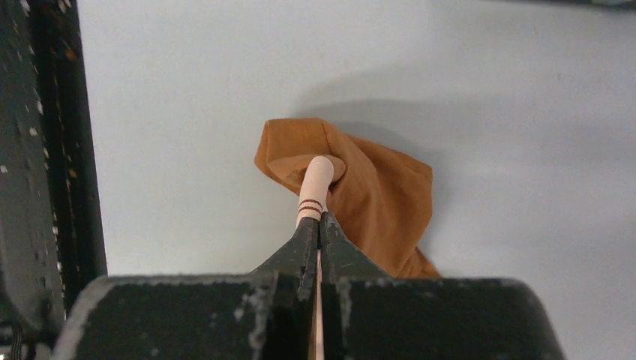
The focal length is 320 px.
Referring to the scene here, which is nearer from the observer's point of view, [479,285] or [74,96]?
[479,285]

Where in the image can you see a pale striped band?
(315,180)

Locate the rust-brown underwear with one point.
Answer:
(379, 199)

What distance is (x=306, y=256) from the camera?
92 millimetres

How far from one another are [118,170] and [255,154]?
0.387 ft

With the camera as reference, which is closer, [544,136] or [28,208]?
[28,208]

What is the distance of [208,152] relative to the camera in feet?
0.946

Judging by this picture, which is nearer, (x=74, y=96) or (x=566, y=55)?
(x=74, y=96)

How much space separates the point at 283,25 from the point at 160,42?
10.5 cm

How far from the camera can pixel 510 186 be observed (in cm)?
35.1

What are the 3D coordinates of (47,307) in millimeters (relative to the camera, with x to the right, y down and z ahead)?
(-242, 112, 283)

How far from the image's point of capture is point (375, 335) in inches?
1.23

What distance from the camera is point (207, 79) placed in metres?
0.278

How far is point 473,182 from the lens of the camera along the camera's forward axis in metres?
0.342

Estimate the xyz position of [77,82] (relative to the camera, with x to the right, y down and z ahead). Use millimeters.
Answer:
(-201, -82, 264)

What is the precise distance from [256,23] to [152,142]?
13.7cm

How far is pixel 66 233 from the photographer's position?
0.279 m

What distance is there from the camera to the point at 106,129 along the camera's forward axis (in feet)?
0.885

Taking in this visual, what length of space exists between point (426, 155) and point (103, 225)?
310 millimetres
